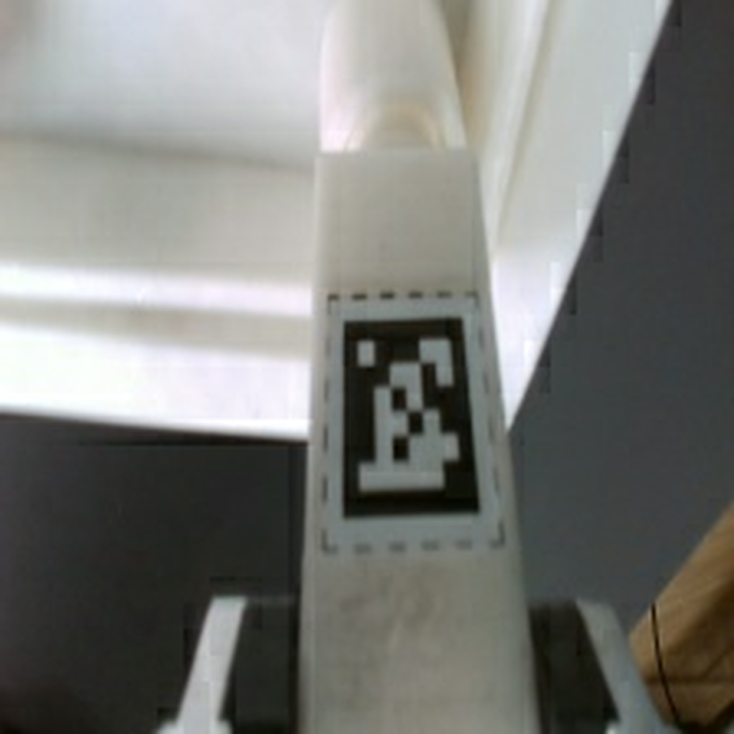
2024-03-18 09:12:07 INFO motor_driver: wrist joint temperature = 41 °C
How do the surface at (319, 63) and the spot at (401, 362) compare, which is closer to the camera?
spot at (401, 362)
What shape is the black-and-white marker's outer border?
The marker's outer border is rectangular.
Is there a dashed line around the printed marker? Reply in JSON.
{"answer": "yes"}
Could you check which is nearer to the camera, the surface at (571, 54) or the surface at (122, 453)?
surface at (571, 54)
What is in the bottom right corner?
Something brown that looks like wood
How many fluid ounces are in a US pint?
There are 16 US fluid ounces in a US pint.
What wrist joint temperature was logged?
The logged wrist joint temperature was 41 °C.
